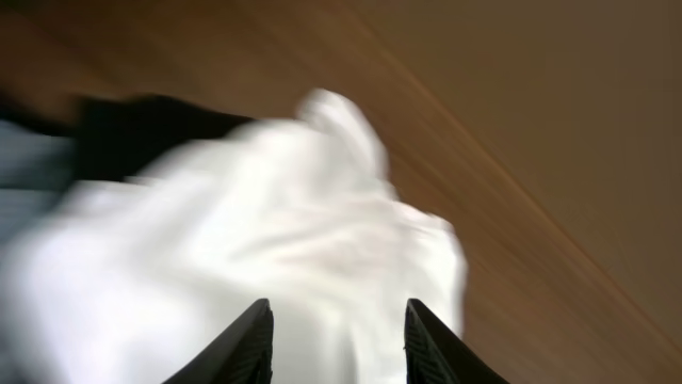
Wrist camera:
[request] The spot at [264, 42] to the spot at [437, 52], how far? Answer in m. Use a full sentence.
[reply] From the spot at [264, 42] to the spot at [437, 52] it is 0.225 m.
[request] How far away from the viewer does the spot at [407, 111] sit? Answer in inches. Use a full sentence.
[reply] The camera sees the spot at [407, 111] at a depth of 16.9 in.
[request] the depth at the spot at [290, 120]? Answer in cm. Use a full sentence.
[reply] Measured from the camera, the spot at [290, 120] is 35.2 cm away.
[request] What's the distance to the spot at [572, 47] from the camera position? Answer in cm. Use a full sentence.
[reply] From the lens, the spot at [572, 47] is about 44.7 cm away.
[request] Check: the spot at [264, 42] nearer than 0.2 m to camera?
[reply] No.
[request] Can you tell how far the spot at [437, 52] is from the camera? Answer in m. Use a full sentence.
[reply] The camera sees the spot at [437, 52] at a depth of 0.450 m.
